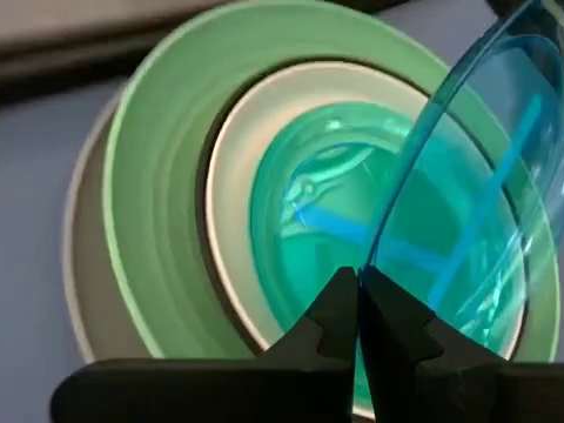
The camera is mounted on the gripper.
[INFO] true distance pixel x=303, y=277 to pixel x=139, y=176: 7.8 centimetres
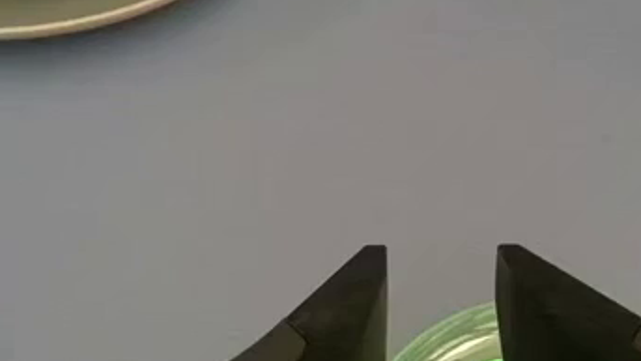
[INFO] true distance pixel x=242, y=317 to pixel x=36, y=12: 16.4 centimetres
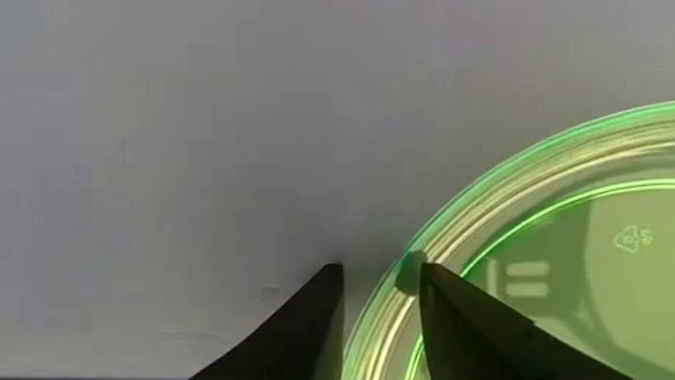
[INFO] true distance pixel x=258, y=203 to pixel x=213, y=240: 1.2 centimetres
